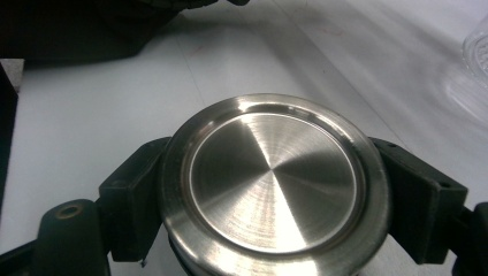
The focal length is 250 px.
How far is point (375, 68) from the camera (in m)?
0.171
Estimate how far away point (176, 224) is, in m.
0.065
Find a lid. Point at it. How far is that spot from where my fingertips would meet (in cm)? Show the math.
Where the fingertips would meet: at (263, 152), depth ≈ 11.2 cm
Lid: at (275, 197), depth ≈ 7.0 cm
Ahead = object depth - fingertip depth = 7.0 - 11.2 = -4.2 cm
Right of the fingertips ≈ 0.0 cm
Down from the fingertips ≈ 1.0 cm
Straight-line distance = √(ahead² + right² + down²) = √((-4.2)² + 0.0² + 1.0²) = 4.3 cm
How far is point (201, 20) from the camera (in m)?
0.202
